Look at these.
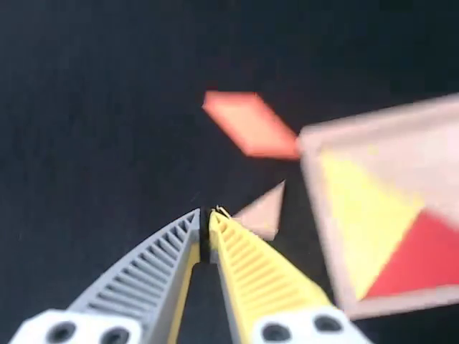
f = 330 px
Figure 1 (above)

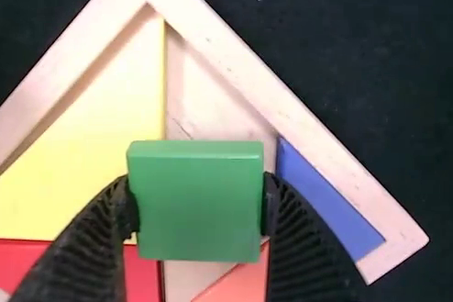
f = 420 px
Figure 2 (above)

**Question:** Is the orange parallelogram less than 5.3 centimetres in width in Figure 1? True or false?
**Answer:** True

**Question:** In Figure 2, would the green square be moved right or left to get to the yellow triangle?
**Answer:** Left

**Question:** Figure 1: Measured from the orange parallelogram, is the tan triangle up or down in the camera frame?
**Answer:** Down

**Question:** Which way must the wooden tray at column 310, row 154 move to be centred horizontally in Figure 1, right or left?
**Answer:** Left

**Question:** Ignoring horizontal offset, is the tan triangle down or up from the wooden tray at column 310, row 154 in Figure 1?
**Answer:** Down

